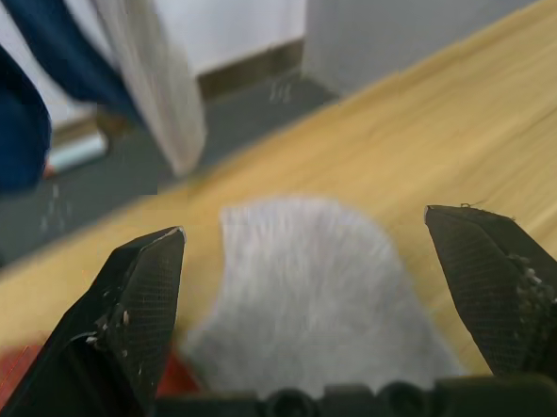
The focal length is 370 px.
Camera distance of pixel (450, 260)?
9.4 centimetres.

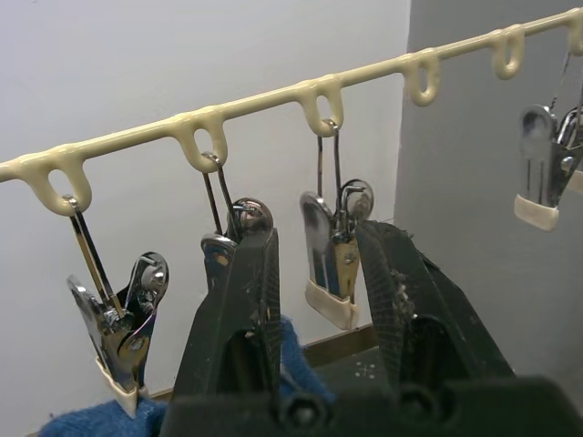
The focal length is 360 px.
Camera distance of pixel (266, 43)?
60.0 centimetres.

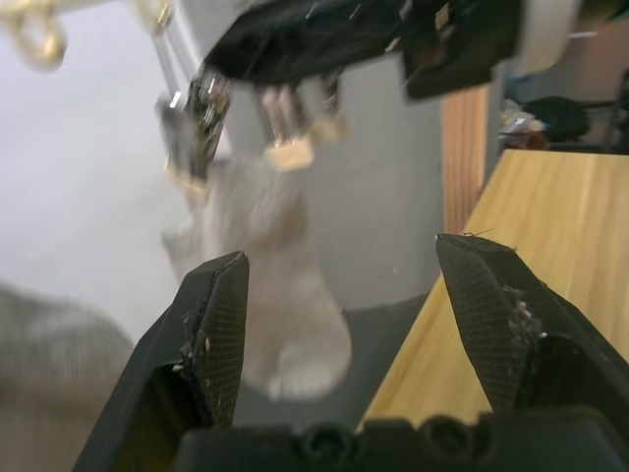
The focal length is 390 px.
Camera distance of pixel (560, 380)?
6.3 centimetres.

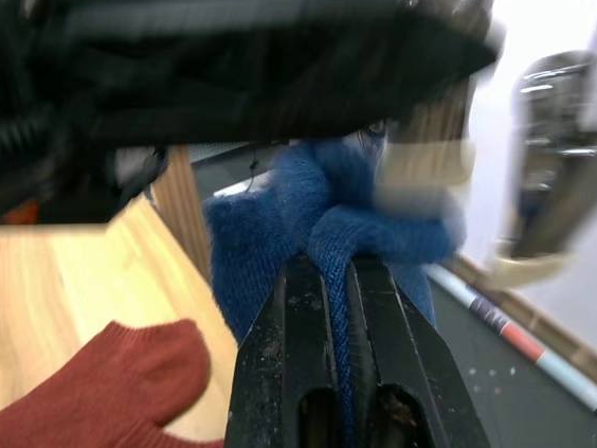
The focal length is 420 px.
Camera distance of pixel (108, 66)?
7.4 centimetres.

